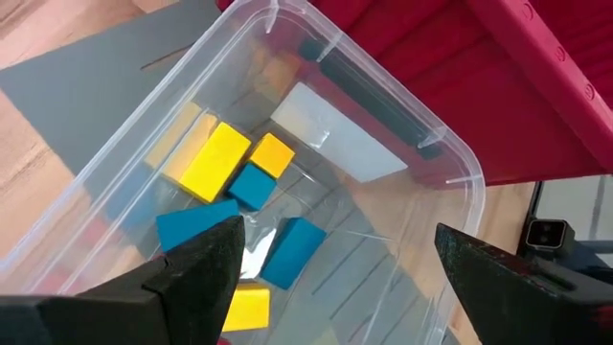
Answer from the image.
| the blue block at [301, 239] side-to-side offset from the fingertips | Left: 2 centimeters. |
| lateral correction for the bin at [381, 177] | Right. |
| claw tip to the small blue cube at [254, 185] distance | 17 centimeters. |
| remaining gripper advance to the bin at [381, 177] | 17 centimeters. |
| left or right from the jaws to the small yellow cube at [271, 157] | Left. |
| the small yellow cube at [271, 157] distance to camera | 28 centimeters. |
